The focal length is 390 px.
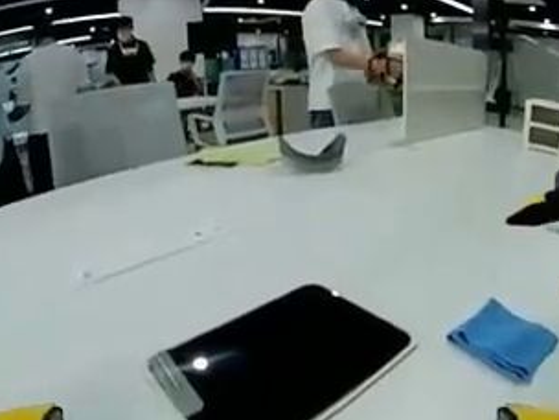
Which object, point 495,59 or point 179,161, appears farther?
point 495,59

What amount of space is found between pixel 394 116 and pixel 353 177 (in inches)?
44.42

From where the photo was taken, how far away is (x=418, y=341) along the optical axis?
0.373 meters

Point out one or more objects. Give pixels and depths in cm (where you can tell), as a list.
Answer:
- dark mirror (280,371)
- white table (394,233): 62.2 cm

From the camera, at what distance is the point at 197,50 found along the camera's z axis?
160.51 inches

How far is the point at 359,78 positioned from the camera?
1.776m

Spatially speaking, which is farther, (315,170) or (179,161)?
(179,161)

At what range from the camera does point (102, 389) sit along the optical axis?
320mm

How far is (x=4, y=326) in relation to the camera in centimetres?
40.4

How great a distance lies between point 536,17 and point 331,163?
6.421 meters

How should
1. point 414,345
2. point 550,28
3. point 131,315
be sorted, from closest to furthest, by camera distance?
point 414,345 < point 131,315 < point 550,28

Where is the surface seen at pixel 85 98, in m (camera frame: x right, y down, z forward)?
(-0.627, -0.373, 1.123)

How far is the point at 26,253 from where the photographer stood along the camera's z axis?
0.608 m

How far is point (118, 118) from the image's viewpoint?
1191 mm

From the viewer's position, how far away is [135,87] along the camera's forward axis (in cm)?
122.1

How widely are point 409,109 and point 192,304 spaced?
40.55 inches

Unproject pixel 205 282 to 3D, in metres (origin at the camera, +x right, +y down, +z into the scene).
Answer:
(-0.098, 0.095, 0.502)

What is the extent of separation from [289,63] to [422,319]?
5.846 meters
